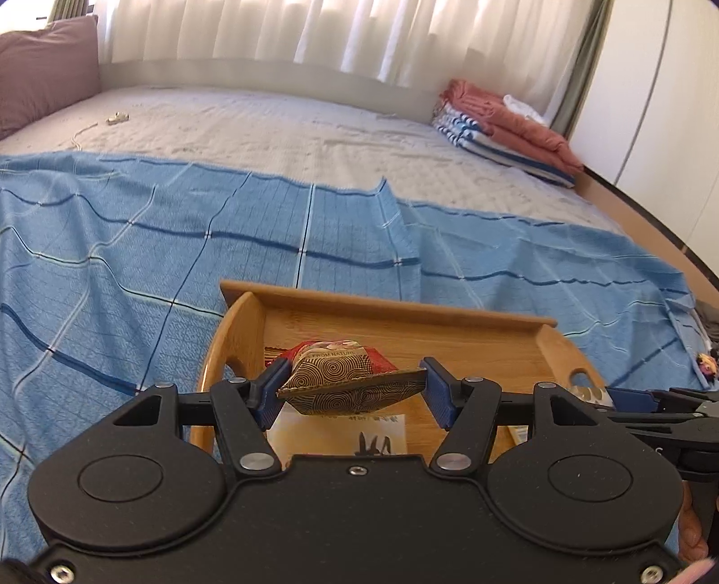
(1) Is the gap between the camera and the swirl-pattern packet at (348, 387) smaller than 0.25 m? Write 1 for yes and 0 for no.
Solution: 1
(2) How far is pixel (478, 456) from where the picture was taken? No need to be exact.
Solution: roughly 0.06 m
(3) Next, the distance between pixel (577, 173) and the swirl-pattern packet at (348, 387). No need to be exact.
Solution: roughly 1.50 m
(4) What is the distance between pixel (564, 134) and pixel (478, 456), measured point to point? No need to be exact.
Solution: roughly 1.73 m
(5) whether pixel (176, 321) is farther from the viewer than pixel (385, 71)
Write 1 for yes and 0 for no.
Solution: 0
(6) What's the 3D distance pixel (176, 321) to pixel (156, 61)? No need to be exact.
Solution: roughly 1.38 m
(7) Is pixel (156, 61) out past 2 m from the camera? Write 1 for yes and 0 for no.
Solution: 0
